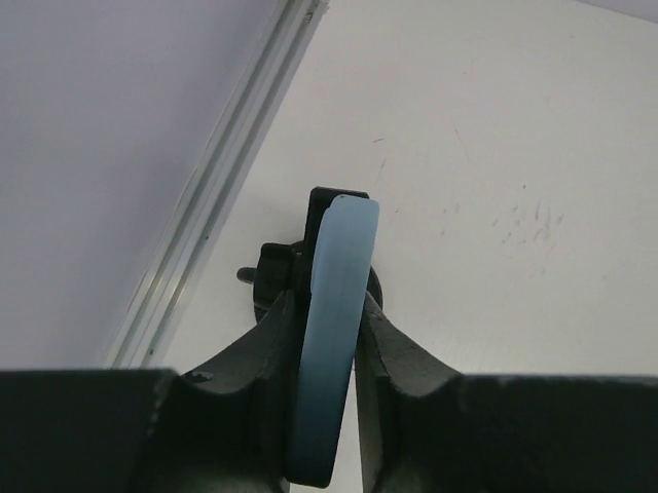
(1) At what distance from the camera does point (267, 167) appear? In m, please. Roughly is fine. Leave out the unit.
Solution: 0.39
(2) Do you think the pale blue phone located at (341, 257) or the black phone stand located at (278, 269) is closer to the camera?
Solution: pale blue phone
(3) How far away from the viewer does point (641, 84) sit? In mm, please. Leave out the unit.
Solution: 380
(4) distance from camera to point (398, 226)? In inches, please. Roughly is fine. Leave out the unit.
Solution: 15
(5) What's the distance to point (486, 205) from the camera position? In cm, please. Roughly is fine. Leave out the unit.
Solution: 37
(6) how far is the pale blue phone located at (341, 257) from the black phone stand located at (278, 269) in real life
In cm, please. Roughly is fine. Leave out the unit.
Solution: 17
